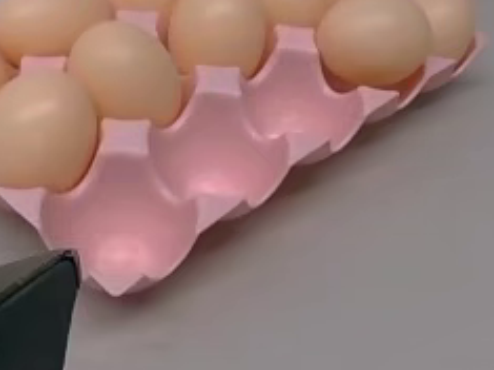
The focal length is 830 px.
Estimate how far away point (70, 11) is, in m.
0.30
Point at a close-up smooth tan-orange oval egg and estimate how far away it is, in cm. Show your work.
Pixel: (120, 64)
Edges: (91, 27), (165, 124)
Size in the image = √((165 - 91)² + (124 - 27)²) = 122 px
Actual size ≈ 4.2 cm
Distance from the camera = focal length · actual size / size in the image = 830 · 4.2 / 122 = 28.6 cm
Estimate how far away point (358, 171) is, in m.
0.34
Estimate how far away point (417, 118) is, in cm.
37.1
